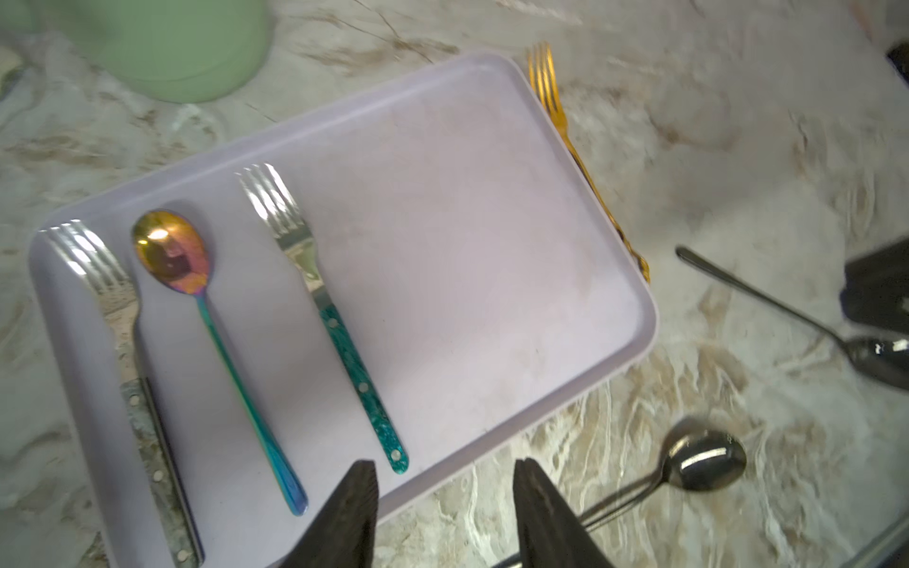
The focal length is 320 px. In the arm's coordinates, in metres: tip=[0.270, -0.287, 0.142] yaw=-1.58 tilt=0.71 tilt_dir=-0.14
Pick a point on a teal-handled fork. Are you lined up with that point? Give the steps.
Teal-handled fork: at (263, 186)
Going straight down, the gripper lands at: (429, 414)
Gap right in the picture ≈ -0.126 m
Gap up in the picture ≈ 0.155 m
Picture right, in the arm's axes = (cos(yaw), sin(yaw)) = (cos(-1.58), sin(-1.58)) = (-0.009, -1.000)
Picture up, in the arm's axes = (-sin(yaw), cos(yaw)) = (1.000, -0.009)
Move = gap right × picture right + gap up × picture up = -0.126 × (-0.009, -1.000) + 0.155 × (1.000, -0.009) = (0.156, 0.125) m
New position = tip + move = (0.270, -0.287) + (0.156, 0.125) = (0.426, -0.162) m
Distance to move = √(0.156² + 0.125²) = 0.200 m
Lined up (within 0.02 m)? 0.200 ≥ 0.02, so no
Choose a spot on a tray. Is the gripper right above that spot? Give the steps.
Tray: at (490, 294)
Going straight down, the gripper lands at: (429, 414)
Gap right in the picture ≈ 0.045 m
Gap up in the picture ≈ 0.079 m
Picture right, in the arm's axes = (cos(yaw), sin(yaw)) = (cos(-1.58), sin(-1.58)) = (-0.009, -1.000)
Picture up, in the arm's axes = (-sin(yaw), cos(yaw)) = (1.000, -0.009)
Move = gap right × picture right + gap up × picture up = 0.045 × (-0.009, -1.000) + 0.079 × (1.000, -0.009) = (0.079, -0.046) m
New position = tip + move = (0.270, -0.287) + (0.079, -0.046) = (0.349, -0.333) m
Distance to move = √(0.079² + (-0.046)²) = 0.091 m
Lined up (within 0.02 m)? 0.091 ≥ 0.02, so no
